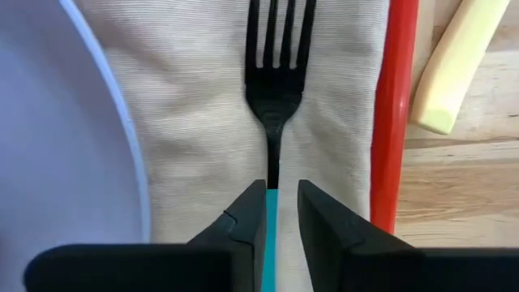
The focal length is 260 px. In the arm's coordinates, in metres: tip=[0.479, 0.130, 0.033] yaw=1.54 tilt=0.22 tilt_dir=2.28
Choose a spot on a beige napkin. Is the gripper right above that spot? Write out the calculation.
Beige napkin: at (172, 40)
Where the gripper would land: (282, 189)
Gap right in the picture ≈ -0.042 m
Gap up in the picture ≈ 0.060 m
Picture right, in the arm's axes = (cos(yaw), sin(yaw)) = (cos(1.54), sin(1.54)) = (0.031, 1.000)
Picture up, in the arm's axes = (-sin(yaw), cos(yaw)) = (-1.000, 0.031)
Move = gap right × picture right + gap up × picture up = -0.042 × (0.031, 1.000) + 0.060 × (-1.000, 0.031) = (-0.061, -0.040) m
Goal = tip + move = (0.479, 0.130) + (-0.061, -0.040) = (0.418, 0.090) m
Length of the move = √((-0.061)² + (-0.040)²) = 0.073 m
Lined up (within 0.02 m)? 0.073 ≥ 0.02, so no
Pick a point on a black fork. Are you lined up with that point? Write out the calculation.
Black fork: at (274, 84)
Where the gripper would land: (282, 189)
Gap right in the picture ≈ -0.002 m
Gap up in the picture ≈ 0.045 m
Picture right, in the arm's axes = (cos(yaw), sin(yaw)) = (cos(1.54), sin(1.54)) = (0.031, 1.000)
Picture up, in the arm's axes = (-sin(yaw), cos(yaw)) = (-1.000, 0.031)
Move = gap right × picture right + gap up × picture up = -0.002 × (0.031, 1.000) + 0.045 × (-1.000, 0.031) = (-0.045, -0.001) m
Goal = tip + move = (0.479, 0.130) + (-0.045, -0.001) = (0.434, 0.129) m
Length of the move = √((-0.045)² + (-0.001)²) = 0.045 m
Lined up (within 0.02 m)? 0.045 ≥ 0.02, so no
